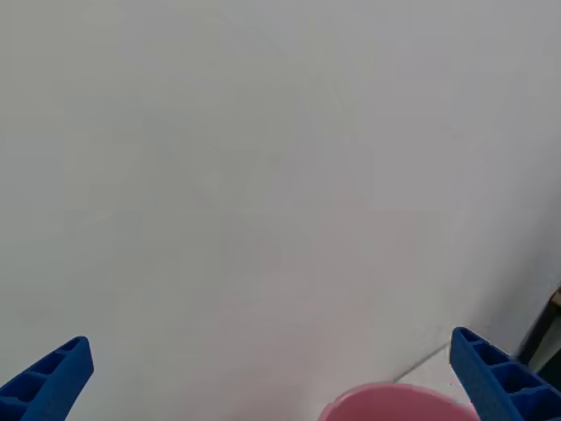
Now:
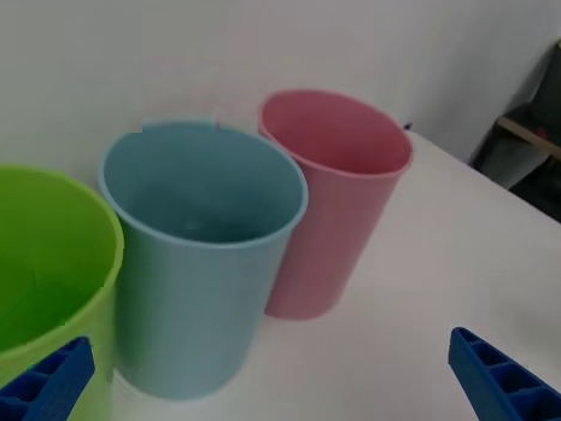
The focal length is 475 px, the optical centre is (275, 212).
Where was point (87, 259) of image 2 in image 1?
out of view
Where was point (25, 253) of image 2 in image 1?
out of view
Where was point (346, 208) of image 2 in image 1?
out of view
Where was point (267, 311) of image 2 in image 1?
out of view
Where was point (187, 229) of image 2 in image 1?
out of view
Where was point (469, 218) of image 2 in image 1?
out of view
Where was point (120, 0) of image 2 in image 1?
[104, 317]
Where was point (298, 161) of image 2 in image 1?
out of view
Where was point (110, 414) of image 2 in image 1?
out of view
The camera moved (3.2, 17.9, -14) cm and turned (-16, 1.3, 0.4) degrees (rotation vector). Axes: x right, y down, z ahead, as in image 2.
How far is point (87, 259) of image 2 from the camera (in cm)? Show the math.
Match in image 1: out of view, so can't triangulate
Depth ≈ 35.3 cm
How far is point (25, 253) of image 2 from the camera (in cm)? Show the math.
Match in image 1: out of view, so can't triangulate
Depth ≈ 36.9 cm
